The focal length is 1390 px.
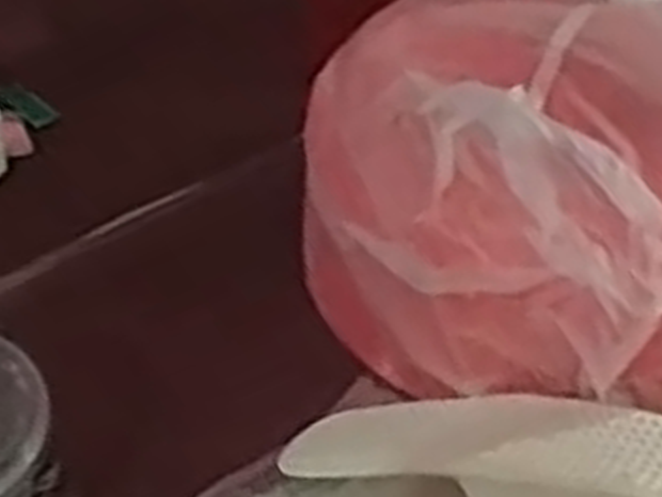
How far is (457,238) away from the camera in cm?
62.1

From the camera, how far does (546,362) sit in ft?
2.205

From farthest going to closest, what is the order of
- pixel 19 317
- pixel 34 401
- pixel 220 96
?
pixel 220 96, pixel 19 317, pixel 34 401

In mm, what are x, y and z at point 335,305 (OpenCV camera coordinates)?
(3, 31, 748)

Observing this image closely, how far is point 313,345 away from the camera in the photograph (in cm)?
79.5

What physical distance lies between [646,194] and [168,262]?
0.974ft

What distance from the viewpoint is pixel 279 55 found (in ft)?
2.905

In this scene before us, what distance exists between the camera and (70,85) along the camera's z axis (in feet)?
2.879

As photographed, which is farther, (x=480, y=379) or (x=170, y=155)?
(x=170, y=155)

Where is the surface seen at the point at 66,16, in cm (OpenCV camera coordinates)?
(-17.6, -15.5, 92.4)

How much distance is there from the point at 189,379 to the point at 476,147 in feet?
0.821

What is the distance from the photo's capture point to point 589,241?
60.1 cm

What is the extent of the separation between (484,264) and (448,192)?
38mm

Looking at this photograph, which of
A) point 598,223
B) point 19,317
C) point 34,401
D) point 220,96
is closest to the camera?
point 598,223

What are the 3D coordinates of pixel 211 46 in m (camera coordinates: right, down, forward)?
(-0.078, -0.133, 0.907)

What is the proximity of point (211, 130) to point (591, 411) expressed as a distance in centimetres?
31.0

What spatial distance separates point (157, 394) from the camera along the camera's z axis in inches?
30.92

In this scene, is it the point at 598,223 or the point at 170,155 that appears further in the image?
the point at 170,155

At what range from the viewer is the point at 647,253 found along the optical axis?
61.3 centimetres

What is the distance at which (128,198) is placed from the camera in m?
0.830

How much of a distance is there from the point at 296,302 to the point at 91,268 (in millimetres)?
118

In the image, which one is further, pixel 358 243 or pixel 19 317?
pixel 19 317

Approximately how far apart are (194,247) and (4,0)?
240 mm
